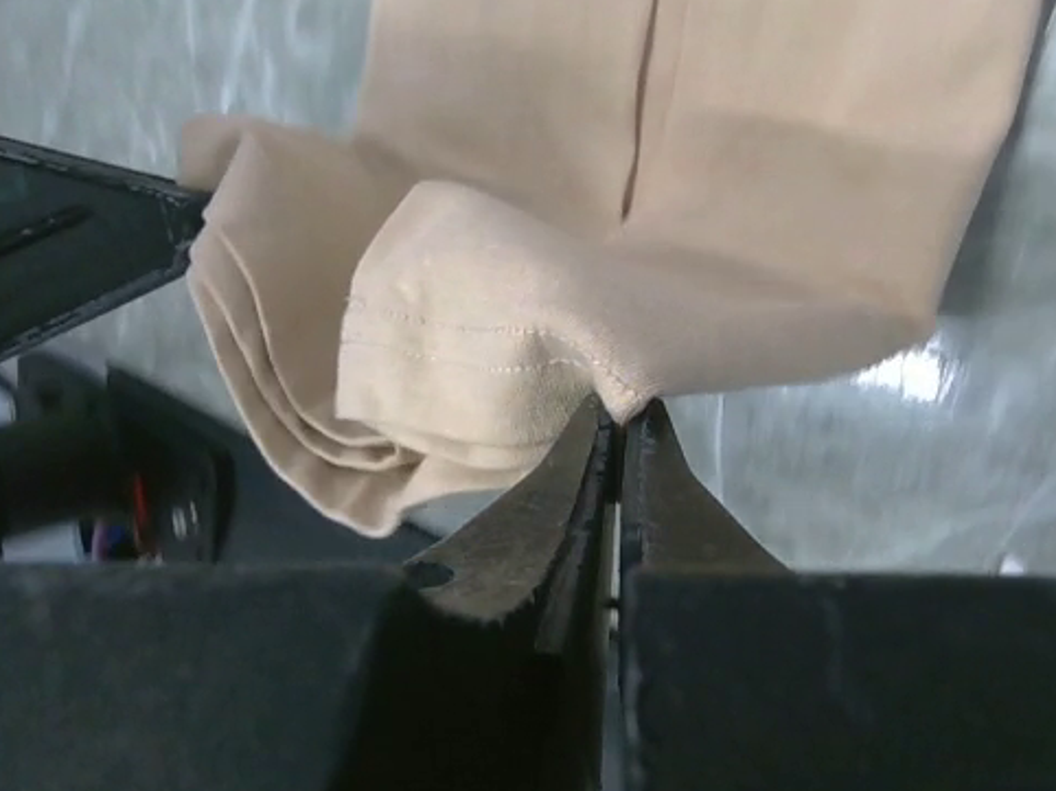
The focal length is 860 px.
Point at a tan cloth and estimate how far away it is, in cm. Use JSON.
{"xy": [689, 97], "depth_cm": 25.8}
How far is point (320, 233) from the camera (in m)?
0.219
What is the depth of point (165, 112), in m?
0.410
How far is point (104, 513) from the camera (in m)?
0.439
